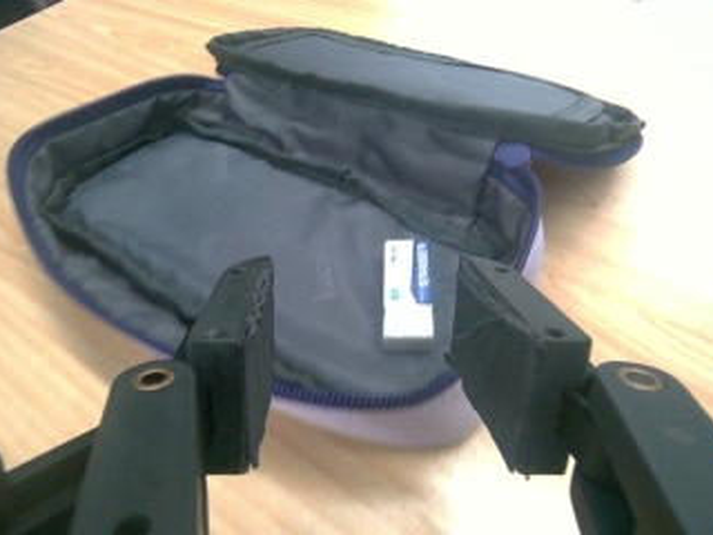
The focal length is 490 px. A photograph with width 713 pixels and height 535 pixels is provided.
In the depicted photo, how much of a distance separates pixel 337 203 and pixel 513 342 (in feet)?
0.489

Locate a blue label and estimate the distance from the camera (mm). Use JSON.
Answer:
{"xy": [424, 273], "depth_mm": 179}

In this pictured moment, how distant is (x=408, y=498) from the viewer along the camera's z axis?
147 millimetres

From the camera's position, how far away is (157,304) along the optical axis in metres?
0.181

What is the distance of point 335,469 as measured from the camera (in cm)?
15.4

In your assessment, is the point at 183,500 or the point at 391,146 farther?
the point at 391,146

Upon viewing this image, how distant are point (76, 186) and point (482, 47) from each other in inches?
10.14

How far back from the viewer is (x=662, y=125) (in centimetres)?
25.6

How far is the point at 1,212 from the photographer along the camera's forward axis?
0.791ft

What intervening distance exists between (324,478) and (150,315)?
0.081 meters

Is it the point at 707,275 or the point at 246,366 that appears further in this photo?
the point at 707,275

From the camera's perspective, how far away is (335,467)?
15.4 centimetres

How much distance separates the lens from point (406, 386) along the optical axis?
0.523 ft

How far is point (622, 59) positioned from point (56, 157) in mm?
320

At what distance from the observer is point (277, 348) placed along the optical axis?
169mm

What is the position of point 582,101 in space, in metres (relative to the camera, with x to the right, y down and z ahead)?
(0.101, -0.075, 0.224)

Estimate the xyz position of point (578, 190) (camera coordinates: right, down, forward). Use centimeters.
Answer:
(10.2, -3.5, 22.9)

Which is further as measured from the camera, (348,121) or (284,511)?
(348,121)
